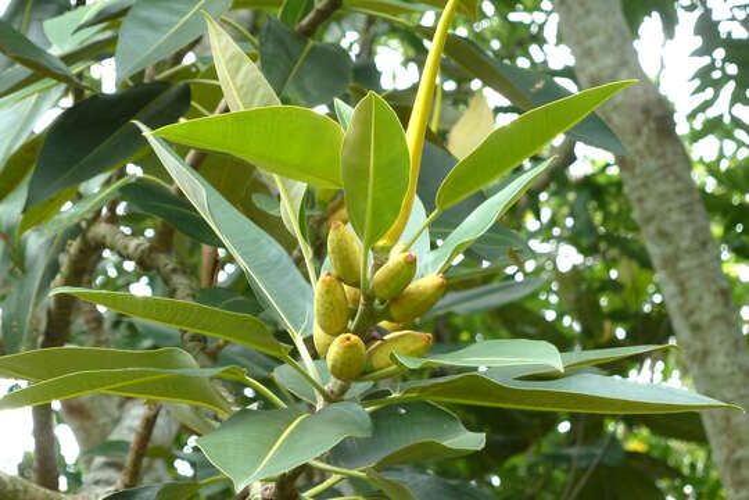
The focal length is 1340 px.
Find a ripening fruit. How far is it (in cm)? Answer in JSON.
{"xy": [397, 346], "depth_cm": 64.8}
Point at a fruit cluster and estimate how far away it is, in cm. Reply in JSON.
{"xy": [369, 307], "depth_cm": 65.1}
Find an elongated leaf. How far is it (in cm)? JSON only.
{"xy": [561, 393], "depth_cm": 61.4}
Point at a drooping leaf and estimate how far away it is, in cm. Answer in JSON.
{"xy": [186, 317], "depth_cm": 62.3}
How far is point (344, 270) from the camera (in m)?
0.648
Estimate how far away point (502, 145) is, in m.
0.621
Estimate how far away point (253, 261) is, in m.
0.712
